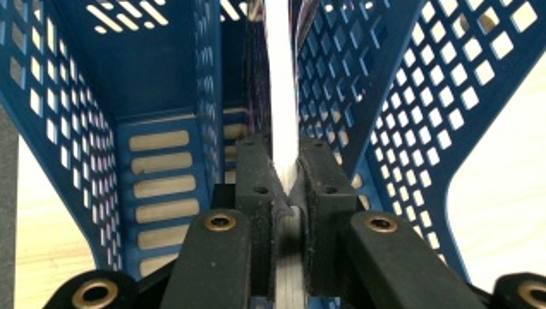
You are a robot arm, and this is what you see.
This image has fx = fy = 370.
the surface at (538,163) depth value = 43 cm
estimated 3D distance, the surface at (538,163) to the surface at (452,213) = 13 cm
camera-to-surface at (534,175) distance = 42 cm
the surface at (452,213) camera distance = 39 cm
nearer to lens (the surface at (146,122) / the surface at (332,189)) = The surface at (332,189)
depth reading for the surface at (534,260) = 38 cm
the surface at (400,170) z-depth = 34 cm
